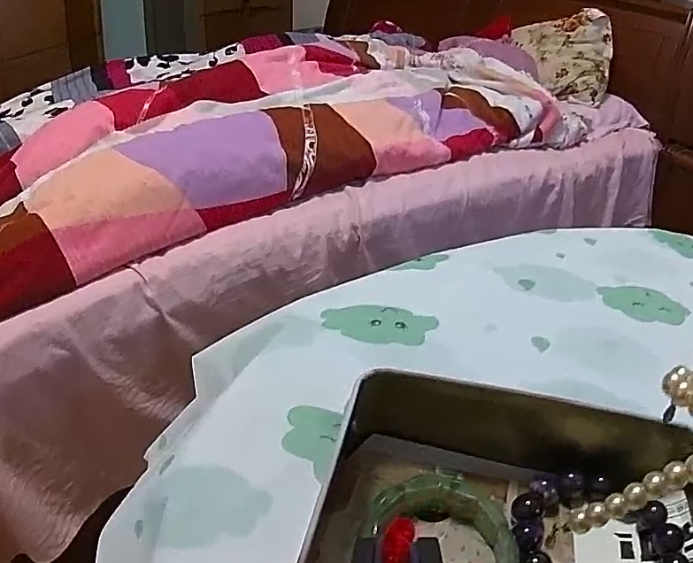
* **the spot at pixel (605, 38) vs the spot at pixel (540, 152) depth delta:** 0.32 m
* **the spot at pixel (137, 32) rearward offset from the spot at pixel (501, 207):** 2.34 m
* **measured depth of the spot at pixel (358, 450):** 0.22 m
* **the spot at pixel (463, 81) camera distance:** 1.37 m
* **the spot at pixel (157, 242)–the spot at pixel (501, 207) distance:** 0.67 m
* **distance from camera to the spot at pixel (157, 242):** 0.74 m
